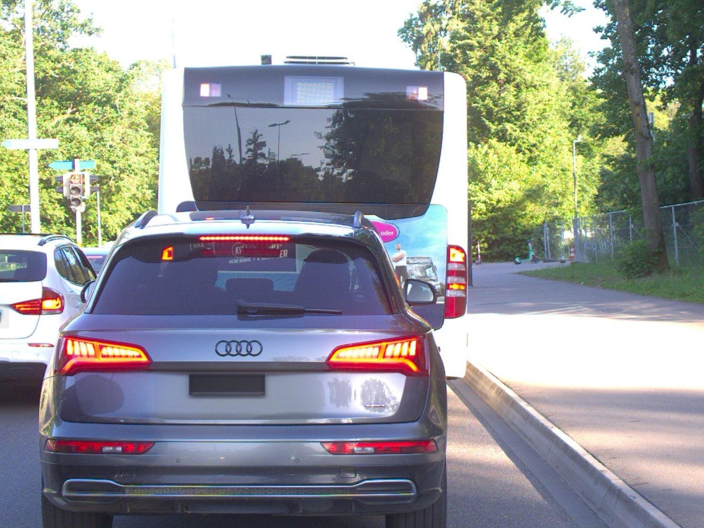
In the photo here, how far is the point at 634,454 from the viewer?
9676mm

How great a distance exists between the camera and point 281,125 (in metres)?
12.3

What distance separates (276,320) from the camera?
21.7ft

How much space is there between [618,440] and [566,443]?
349 mm

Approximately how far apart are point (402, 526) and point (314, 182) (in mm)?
5704

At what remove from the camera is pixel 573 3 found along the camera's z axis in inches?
1739

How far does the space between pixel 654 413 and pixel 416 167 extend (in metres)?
2.67

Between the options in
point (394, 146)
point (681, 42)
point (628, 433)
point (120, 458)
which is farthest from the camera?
point (681, 42)

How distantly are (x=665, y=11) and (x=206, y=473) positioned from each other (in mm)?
39696

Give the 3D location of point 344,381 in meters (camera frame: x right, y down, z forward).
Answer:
(-0.03, 0.50, 6.59)

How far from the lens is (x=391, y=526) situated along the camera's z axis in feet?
22.7

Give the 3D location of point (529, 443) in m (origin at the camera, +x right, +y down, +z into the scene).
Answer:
(1.33, 1.33, 11.62)

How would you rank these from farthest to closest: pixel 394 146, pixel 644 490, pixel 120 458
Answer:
1. pixel 394 146
2. pixel 644 490
3. pixel 120 458

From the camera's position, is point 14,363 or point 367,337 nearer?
point 367,337

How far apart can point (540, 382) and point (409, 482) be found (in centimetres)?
793

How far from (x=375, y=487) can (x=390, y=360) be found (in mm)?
549

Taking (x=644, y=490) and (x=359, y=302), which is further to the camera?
(x=644, y=490)

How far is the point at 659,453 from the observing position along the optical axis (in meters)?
9.64

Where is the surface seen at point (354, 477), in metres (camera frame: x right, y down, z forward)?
(0.01, 0.88, 6.45)

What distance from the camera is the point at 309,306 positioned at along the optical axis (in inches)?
258

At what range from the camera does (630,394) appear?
1307cm

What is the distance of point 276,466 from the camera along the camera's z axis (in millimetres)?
6464

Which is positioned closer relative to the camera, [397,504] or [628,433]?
[397,504]
